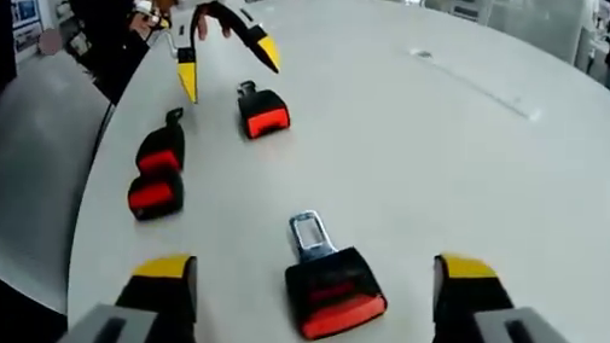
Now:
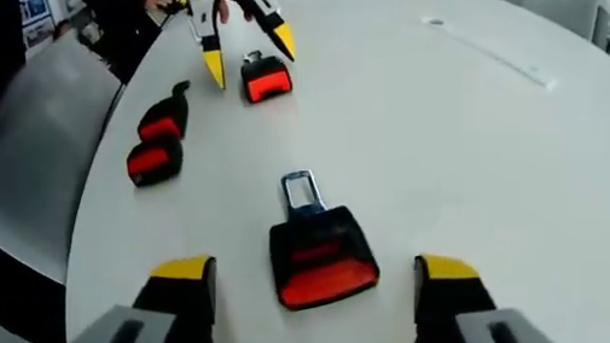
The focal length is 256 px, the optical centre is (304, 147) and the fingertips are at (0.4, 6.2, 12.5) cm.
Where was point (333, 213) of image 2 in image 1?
[343, 253]
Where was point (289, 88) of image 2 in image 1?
[287, 124]
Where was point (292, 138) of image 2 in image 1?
[293, 175]
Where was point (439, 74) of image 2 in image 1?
[427, 109]
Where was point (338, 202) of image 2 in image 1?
[345, 241]
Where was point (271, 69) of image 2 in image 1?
[269, 105]
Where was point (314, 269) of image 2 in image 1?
[329, 305]
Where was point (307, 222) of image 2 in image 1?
[319, 263]
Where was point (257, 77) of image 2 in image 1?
[257, 114]
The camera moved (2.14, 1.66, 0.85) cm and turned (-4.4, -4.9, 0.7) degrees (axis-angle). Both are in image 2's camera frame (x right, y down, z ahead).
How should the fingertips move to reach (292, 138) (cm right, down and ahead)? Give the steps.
Same point in image 1: (293, 175)
Lens distortion: small
Corrected for the turn = (293, 175) rotated by (4.4, 4.9, -0.7) degrees = (315, 155)
Disparity in x = 315 - 292 = 23 px
Pixels from centre = 315 - 304 = 11 px
Depth = (focal length * move right - pixels from centre * move ahead) / disparity = (256 * 2.14 - 11 * 0.85) / 23 = (547.84 - 9.35) / 23 = 538.49 / 23 = 23.4 cm
Right of the camera = (x - centre x) * depth / focal length = (292 - 304) * 23.4 / 256 = -1.1 cm
Down from the camera = (y - centre y) * depth / focal length = (138 - 147) * 23.4 / 256 = -0.8 cm
From the fingertips = (right, down, depth) - fingertips = (-1.1, -0.8, 23.4) - (0.4, 6.2, 12.5) = (-1.5, -7.0, 10.9) cm
Is that point where the fingertips would close? no
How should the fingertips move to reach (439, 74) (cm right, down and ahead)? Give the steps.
Same point in image 1: (427, 109)
Lens distortion: too large to triangulate
Estimated depth: about 27.4 cm
Right of the camera: about 16.6 cm
Down from the camera: about -9.0 cm
From the fingertips = (right, down, depth) - fingertips = (16.6, -9.0, 27.4) - (0.4, 6.2, 12.5) = (16.2, -15.2, 14.9) cm
Is that point where the fingertips would close? no
